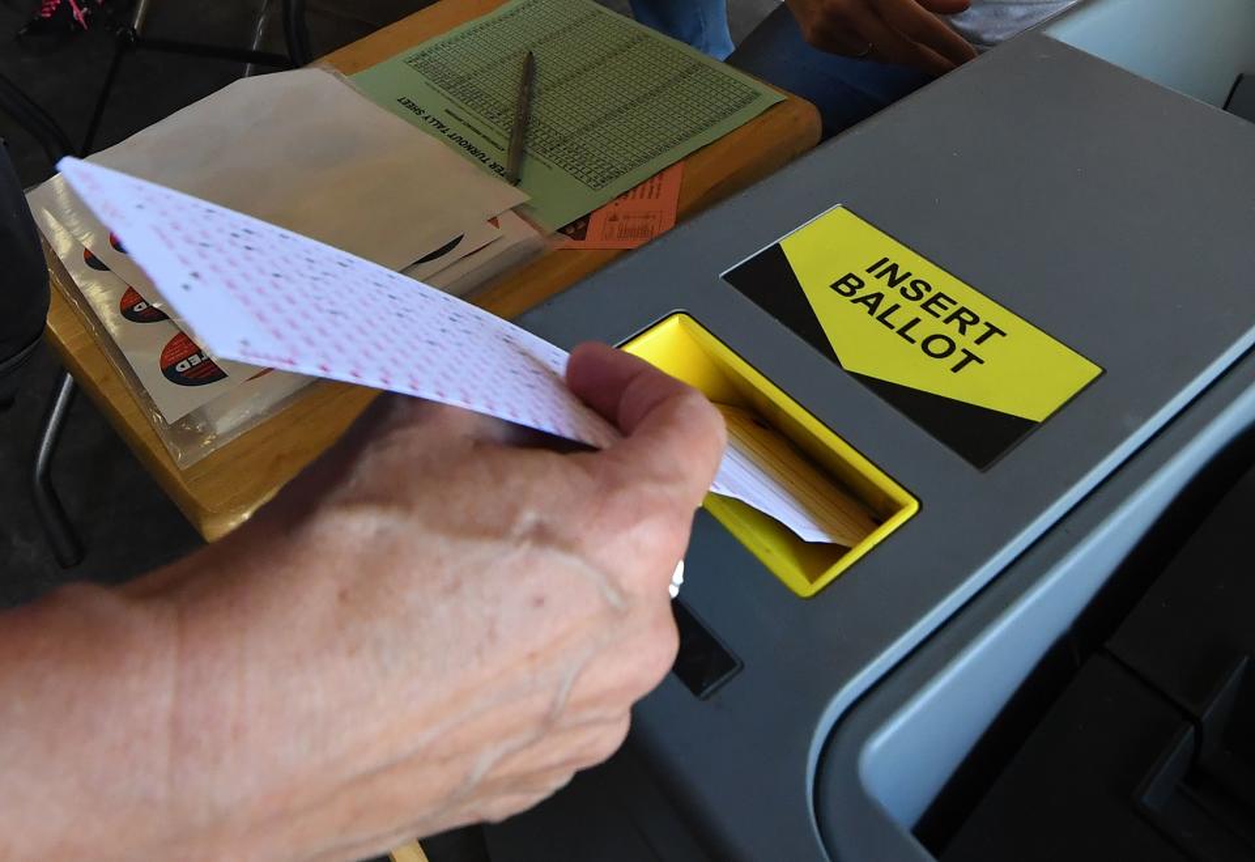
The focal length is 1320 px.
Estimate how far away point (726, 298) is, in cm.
66.5
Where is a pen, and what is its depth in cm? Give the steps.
Location: (520, 119)
Edge pixels: (511, 185), (531, 52)
Apparent size = √((531 − 511)² + (185 − 52)²) = 134 px
True size ≈ 9.9 cm
Depth = focal length × true size ÷ apparent size = 1320 × 9.9 ÷ 134 = 97.5 cm
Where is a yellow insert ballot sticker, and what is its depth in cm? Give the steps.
Location: (915, 332)
Edge pixels: (761, 251), (1054, 411)
Apparent size = √((1054 − 761)² + (411 − 251)²) = 334 px
True size ≈ 16.2 cm
Depth = focal length × true size ÷ apparent size = 1320 × 16.2 ÷ 334 = 64.0 cm
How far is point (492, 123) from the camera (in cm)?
99.0
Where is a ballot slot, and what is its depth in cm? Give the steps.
Location: (782, 449)
Edge pixels: (664, 321), (863, 553)
Apparent size = √((863 − 664)² + (553 − 321)²) = 306 px
True size ≈ 14.6 cm
Depth = focal length × true size ÷ apparent size = 1320 × 14.6 ÷ 306 = 63.0 cm
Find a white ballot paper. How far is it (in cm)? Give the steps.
Location: (373, 328)
Edge pixels: (59, 165), (850, 538)
Apparent size = √((850 − 59)² + (538 − 165)²) = 875 px
True size ≈ 31.3 cm
Depth = focal length × true size ÷ apparent size = 1320 × 31.3 ÷ 875 = 47.2 cm
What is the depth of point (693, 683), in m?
0.548
